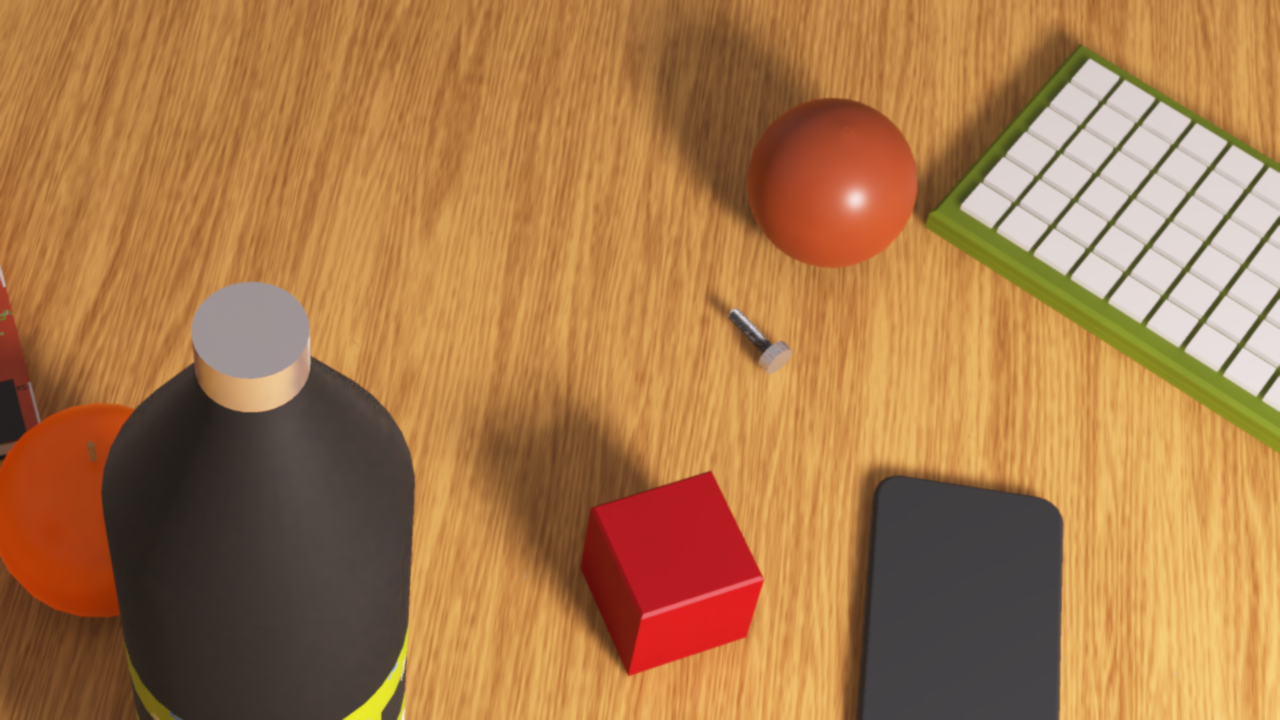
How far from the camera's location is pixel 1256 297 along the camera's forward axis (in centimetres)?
102.3

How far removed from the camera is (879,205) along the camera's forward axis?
0.979 metres

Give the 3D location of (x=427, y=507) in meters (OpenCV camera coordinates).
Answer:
(-0.084, 0.058, 0.943)

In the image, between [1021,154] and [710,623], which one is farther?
[1021,154]

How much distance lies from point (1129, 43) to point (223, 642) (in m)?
0.617

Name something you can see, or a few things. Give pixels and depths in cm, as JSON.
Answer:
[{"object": "bolt", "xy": [768, 351], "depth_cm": 98.5}, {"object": "bottle", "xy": [261, 529], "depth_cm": 63.7}]

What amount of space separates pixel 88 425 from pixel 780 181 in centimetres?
30.0

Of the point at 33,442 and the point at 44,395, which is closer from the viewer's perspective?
the point at 33,442

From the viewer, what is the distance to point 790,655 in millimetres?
924

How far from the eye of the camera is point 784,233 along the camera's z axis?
99.1 centimetres

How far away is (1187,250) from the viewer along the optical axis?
103.3cm

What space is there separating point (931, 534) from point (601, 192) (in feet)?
0.703

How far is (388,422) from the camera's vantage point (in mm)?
681

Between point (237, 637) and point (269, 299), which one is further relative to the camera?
point (237, 637)

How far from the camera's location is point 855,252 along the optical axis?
3.253ft

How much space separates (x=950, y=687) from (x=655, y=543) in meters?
0.130

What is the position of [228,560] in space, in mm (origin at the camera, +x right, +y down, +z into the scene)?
(-111, 54, 641)

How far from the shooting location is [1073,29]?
3.677ft
